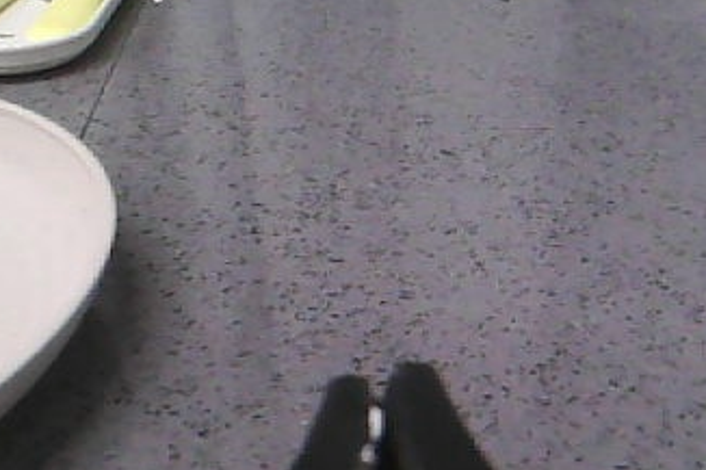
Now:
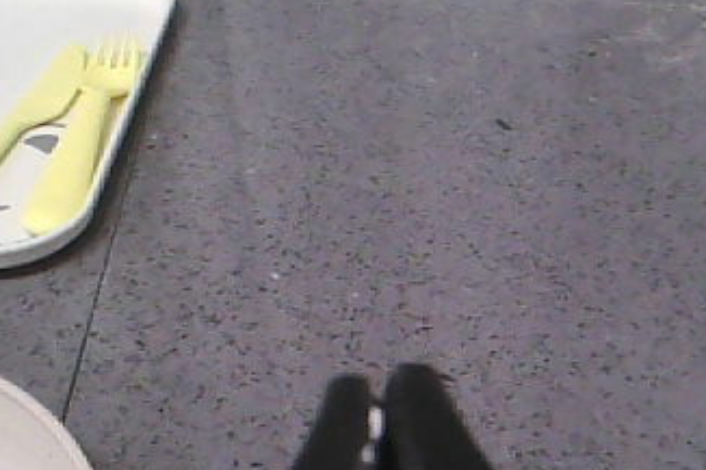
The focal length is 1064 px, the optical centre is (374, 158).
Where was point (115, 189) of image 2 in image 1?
[119, 27]
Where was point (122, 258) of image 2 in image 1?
[125, 73]
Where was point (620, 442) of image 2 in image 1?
[623, 195]
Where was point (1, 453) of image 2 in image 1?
[2, 172]
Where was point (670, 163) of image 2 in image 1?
[667, 23]
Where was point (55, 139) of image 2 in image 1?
out of view
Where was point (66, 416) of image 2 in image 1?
hidden
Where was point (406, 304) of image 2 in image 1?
[407, 106]
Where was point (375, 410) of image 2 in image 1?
on the gripper
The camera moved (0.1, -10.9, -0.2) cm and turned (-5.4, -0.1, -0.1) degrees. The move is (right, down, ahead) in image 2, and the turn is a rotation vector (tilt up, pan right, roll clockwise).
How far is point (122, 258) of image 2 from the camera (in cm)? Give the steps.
Same point in image 1: (125, 73)
Lens distortion: small
With the camera's turn undone = (125, 73) rotated by (5.4, 0.1, 0.1) degrees = (124, -29)
Shift in y = -29 − 258 = -287 px
Pixels from centre = -29 − 158 = -187 px
Depth = (focal length × move down − pixels from centre × move ahead) ÷ shift = (1064 × (-10.9) − (-187) × (-0.2)) ÷ (-287) = (-11597.6 − 37.4) ÷ (-287) = -11635 ÷ (-287) = 40.5 cm
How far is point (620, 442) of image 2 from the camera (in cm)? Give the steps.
Same point in image 1: (623, 195)
Lens distortion: small
With the camera's turn undone = (623, 195) rotated by (5.4, 0.1, 0.1) degrees = (625, 95)
Shift in y = 95 − 442 = -347 px
Pixels from centre = 95 − 158 = -63 px
Depth = (focal length × move down − pixels from centre × move ahead) ÷ shift = (1064 × (-10.9) − (-63) × (-0.2)) ÷ (-347) = (-11597.6 − 12.6) ÷ (-347) = -11610.2 ÷ (-347) = 33.5 cm
